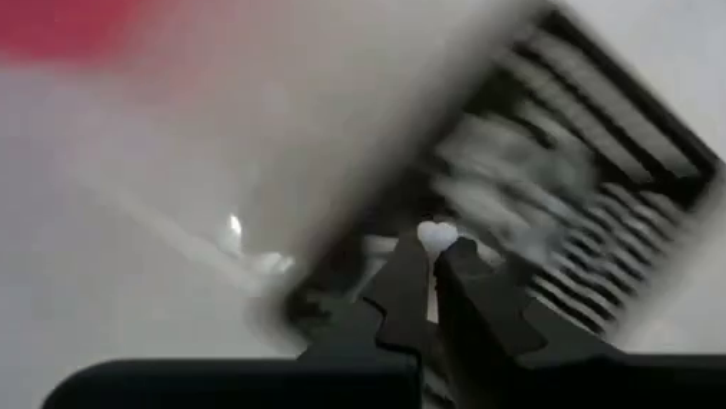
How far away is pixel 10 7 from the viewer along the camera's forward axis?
21.3 centimetres

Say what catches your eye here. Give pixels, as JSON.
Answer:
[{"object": "tiny white trinket", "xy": [436, 234]}]

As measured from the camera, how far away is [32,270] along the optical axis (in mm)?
220

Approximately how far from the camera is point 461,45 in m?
0.221

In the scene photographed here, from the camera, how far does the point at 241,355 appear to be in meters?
0.226

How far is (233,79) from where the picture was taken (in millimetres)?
218

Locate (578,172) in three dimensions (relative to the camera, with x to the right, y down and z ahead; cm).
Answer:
(10.7, -1.6, 22.3)

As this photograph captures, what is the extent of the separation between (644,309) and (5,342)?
30.3 cm

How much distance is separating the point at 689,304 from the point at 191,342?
0.821 ft

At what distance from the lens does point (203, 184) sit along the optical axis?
0.221m

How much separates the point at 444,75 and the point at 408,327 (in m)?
0.178

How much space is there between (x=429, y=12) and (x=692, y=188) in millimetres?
145

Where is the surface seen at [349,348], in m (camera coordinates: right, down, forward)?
(-0.002, 0.018, 0.061)

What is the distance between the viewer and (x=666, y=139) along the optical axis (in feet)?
0.615

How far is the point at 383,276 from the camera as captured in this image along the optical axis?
0.279ft
